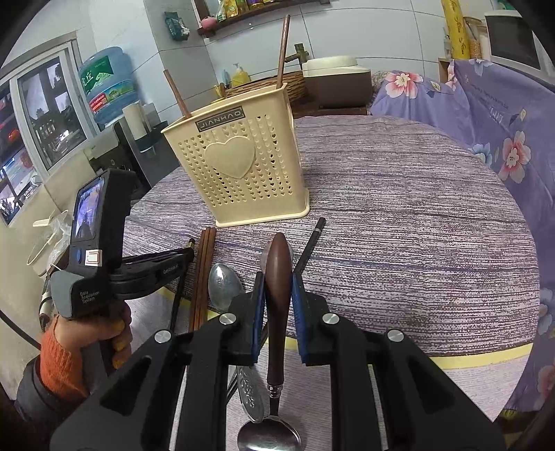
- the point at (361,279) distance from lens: 7.1 inches
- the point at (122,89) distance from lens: 25.6 inches
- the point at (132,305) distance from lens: 8.7 inches
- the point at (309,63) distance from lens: 21.5 inches
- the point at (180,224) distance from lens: 12.8 inches
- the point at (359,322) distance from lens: 6.0 inches
